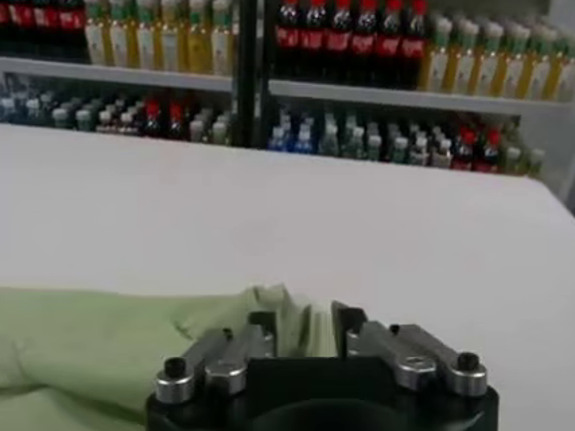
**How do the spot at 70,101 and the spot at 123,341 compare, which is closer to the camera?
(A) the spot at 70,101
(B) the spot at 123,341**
B

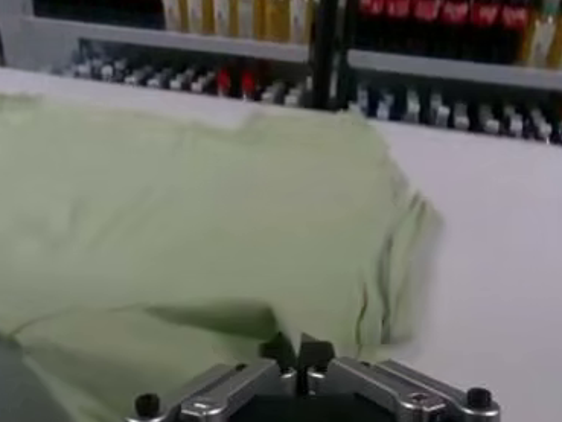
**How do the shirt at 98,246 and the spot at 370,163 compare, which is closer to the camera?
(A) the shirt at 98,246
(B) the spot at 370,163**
A

